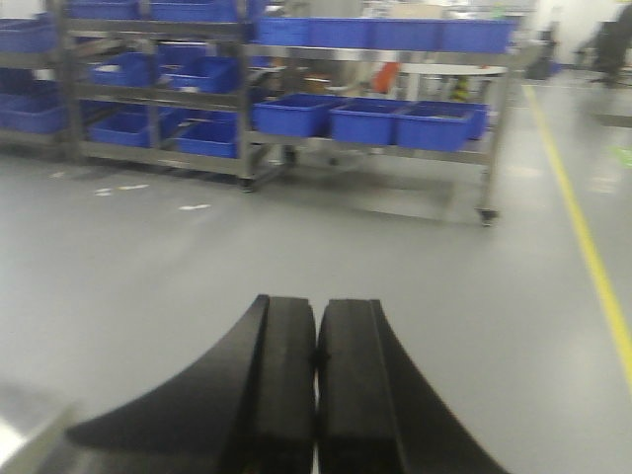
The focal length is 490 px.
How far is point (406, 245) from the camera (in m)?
2.333
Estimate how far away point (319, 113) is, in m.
2.813
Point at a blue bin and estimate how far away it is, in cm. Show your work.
Pixel: (365, 120)
Edge pixels: (332, 117), (394, 123)
Apparent size = sqrt((394 - 332)^2 + (123 - 117)^2) = 62 px
True size ≈ 33.4 cm
Depth = focal length * true size / apparent size = 490 * 33.4 / 62 = 264.0 cm
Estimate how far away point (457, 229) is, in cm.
249.8
